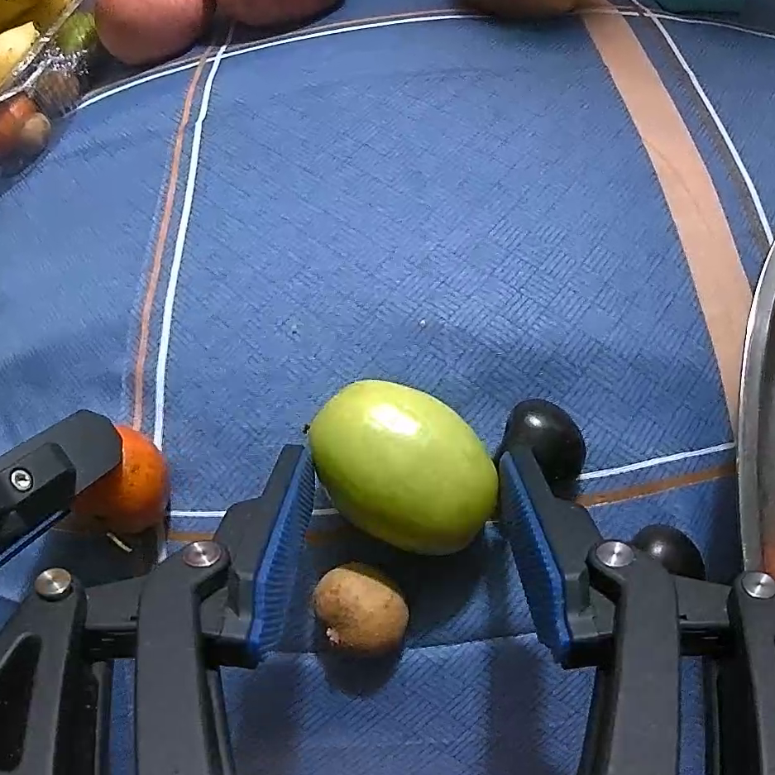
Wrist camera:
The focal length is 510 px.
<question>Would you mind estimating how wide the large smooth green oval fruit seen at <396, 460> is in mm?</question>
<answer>around 49 millimeters</answer>
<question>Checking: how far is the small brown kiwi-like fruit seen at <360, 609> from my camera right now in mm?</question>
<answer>around 115 millimeters</answer>
